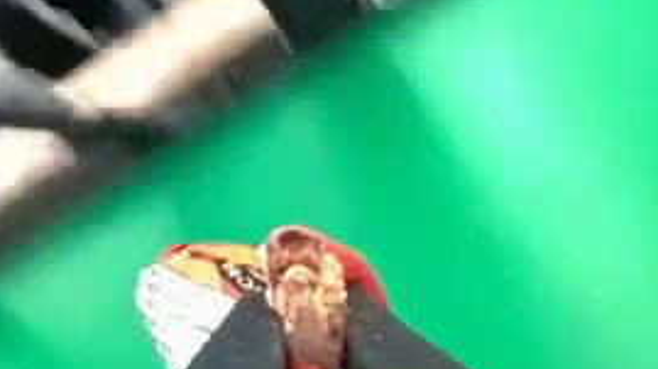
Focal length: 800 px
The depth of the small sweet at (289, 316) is 9.4 centimeters.
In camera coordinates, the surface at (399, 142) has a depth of 47.9 centimeters.
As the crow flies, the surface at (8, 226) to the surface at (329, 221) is 31.7 centimeters.
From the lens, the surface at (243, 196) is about 52.2 centimeters away.
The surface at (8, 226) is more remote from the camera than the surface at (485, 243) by 23.8 centimeters.
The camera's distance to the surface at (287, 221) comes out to 48.3 centimeters.
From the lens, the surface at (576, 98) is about 43.2 centimeters away.
